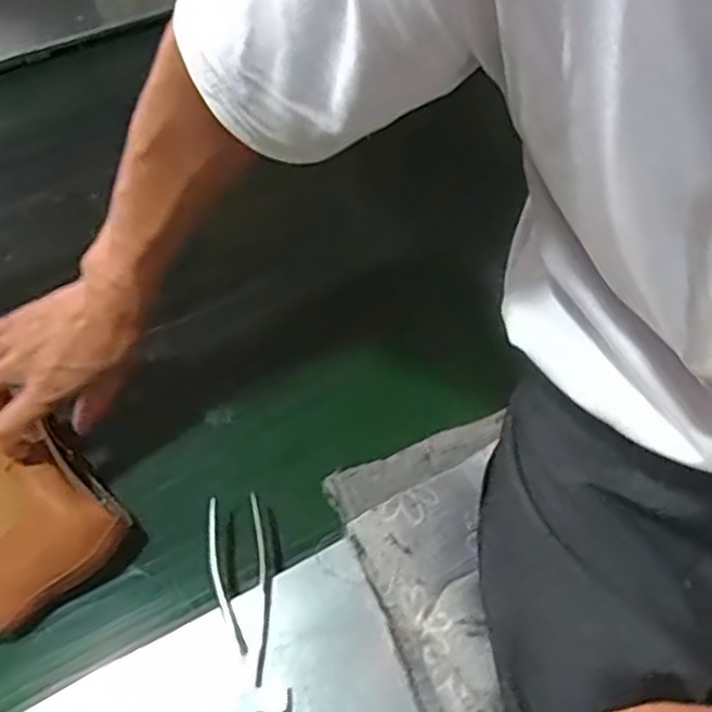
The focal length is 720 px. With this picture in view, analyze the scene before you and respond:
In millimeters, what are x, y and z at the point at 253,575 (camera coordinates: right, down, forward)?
(-88, 189, 616)

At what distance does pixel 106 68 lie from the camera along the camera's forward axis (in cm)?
97.0

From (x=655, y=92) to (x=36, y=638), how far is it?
60.6 centimetres

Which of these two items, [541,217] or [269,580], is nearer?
[541,217]

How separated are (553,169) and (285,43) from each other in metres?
0.14

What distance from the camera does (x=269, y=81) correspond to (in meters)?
0.37

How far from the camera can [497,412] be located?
657 millimetres

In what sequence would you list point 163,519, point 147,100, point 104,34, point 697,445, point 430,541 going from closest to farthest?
point 697,445 → point 147,100 → point 430,541 → point 163,519 → point 104,34

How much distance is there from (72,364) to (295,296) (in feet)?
0.94

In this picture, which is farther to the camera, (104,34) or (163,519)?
(104,34)

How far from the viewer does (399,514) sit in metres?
0.56

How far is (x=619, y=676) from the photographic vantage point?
0.42 metres

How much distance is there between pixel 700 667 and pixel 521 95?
333mm

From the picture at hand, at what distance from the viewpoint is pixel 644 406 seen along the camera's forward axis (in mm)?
383

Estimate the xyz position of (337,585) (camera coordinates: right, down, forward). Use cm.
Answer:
(-1.5, 18.7, 58.5)

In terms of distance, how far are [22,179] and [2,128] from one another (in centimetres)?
9.2

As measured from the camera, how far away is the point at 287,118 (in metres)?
0.39

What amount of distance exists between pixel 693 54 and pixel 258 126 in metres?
0.25

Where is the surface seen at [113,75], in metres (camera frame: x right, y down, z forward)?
(-0.326, -0.377, 0.964)

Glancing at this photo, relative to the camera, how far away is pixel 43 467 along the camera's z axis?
587mm

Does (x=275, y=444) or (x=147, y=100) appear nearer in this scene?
(x=147, y=100)

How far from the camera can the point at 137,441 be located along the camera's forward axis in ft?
2.26

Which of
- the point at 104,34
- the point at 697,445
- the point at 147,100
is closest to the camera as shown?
the point at 697,445
